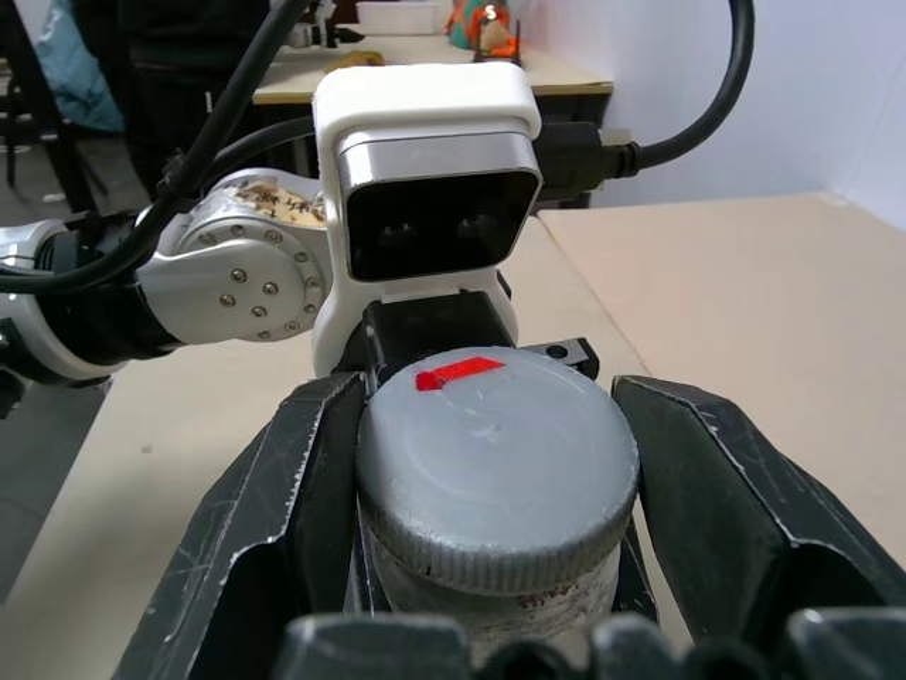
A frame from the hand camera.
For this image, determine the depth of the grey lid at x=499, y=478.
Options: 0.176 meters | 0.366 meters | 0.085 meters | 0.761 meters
0.085 meters
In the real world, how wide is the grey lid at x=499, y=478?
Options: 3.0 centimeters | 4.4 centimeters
4.4 centimeters
